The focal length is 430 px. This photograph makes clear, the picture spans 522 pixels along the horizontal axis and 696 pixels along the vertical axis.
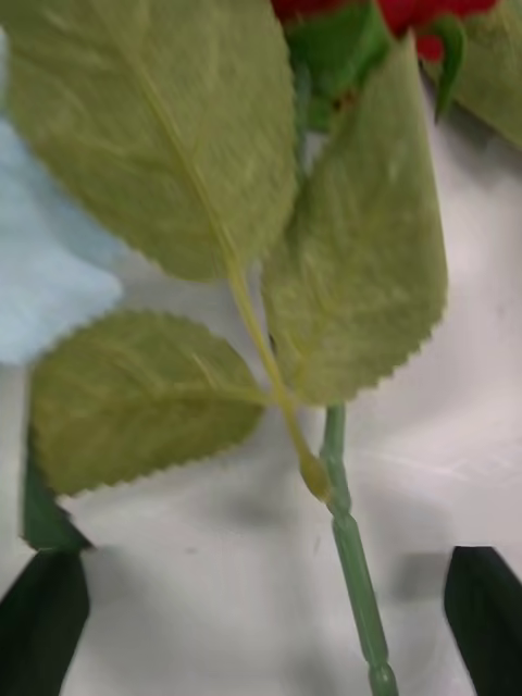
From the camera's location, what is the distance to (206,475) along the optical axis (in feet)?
0.35

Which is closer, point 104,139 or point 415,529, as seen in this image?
point 104,139

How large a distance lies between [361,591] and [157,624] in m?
0.05

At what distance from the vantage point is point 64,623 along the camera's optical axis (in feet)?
0.29

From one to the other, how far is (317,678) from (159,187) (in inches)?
4.60

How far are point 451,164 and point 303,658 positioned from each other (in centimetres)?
13.3

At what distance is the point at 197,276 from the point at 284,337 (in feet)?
0.06

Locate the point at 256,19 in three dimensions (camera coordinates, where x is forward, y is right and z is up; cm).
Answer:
(6.4, 0.0, 5.0)

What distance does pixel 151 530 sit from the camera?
0.11 meters

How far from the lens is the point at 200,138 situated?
6.8 centimetres

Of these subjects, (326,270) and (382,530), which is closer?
(326,270)

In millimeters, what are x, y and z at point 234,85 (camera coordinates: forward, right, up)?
(66, -3, 41)

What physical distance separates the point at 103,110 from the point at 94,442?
52 millimetres

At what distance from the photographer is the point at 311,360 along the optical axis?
73 millimetres

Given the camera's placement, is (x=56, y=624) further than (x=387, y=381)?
No

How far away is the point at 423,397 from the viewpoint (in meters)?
0.11

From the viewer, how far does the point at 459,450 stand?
10.8 centimetres

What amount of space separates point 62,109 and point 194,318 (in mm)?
56

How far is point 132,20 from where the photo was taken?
6.1 centimetres

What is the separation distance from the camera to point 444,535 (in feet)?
0.35

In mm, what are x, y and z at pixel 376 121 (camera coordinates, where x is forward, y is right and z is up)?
(63, 18, 34)
